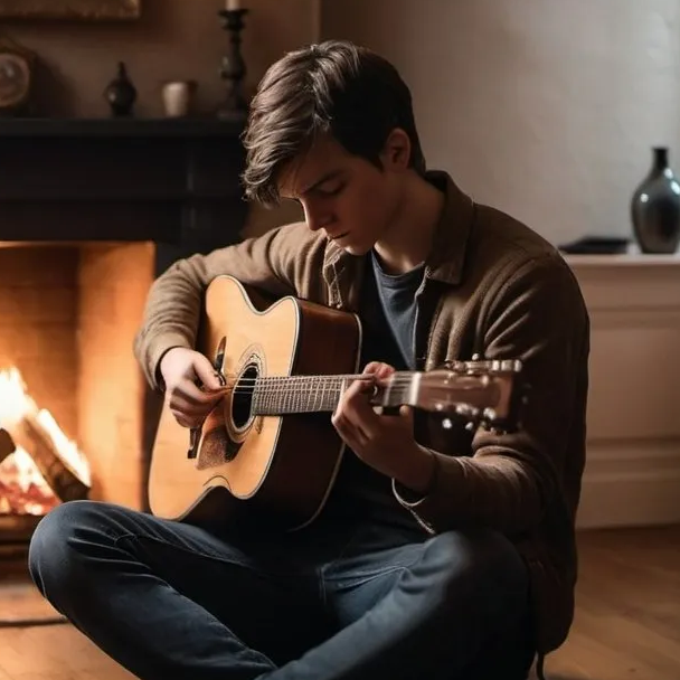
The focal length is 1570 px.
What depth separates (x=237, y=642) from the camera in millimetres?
2148

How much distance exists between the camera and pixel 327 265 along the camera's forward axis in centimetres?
236

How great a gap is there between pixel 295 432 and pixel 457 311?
280 millimetres

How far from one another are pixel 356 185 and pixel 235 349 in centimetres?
41

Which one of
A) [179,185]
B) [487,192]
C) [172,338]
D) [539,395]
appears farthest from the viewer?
[487,192]

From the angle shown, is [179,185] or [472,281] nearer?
[472,281]

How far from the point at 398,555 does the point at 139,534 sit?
1.22 ft

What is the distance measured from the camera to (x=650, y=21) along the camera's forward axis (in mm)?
4168

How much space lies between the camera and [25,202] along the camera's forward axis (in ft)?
11.0

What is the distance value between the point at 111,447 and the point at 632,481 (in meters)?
1.33

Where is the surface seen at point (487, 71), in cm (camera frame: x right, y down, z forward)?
(38, -70, 404)

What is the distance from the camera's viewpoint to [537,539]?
2.20m

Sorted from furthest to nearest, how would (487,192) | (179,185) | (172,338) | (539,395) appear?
1. (487,192)
2. (179,185)
3. (172,338)
4. (539,395)

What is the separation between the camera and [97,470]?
3850 millimetres

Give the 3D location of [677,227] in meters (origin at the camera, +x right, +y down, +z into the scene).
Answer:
(0.86, -0.29, 4.01)

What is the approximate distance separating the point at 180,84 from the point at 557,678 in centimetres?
153

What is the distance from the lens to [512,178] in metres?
4.09

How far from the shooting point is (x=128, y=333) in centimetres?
360

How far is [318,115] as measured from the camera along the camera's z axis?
2112 millimetres

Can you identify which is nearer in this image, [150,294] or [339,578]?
[339,578]

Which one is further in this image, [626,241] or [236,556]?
[626,241]

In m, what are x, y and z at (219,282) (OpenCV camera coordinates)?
(-0.20, -0.10, 2.60)

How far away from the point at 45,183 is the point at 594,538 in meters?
1.58
